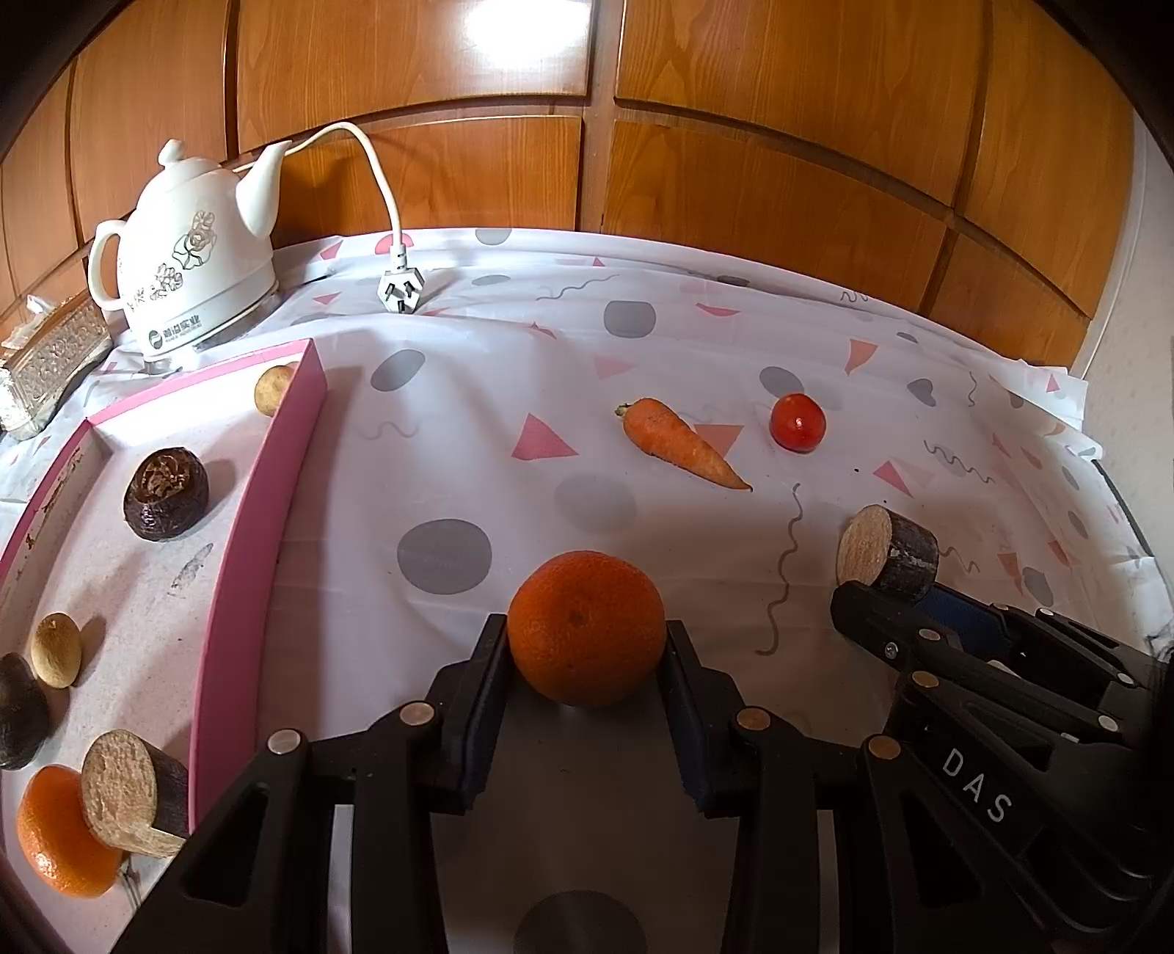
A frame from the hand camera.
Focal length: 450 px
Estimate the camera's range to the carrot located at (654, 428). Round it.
It's 18 centimetres away.
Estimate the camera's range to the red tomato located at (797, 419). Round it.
It's 19 centimetres away.
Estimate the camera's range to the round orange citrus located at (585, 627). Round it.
It's 9 centimetres away.
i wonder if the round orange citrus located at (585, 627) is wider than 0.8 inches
yes
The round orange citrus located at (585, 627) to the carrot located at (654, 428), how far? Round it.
approx 10 centimetres
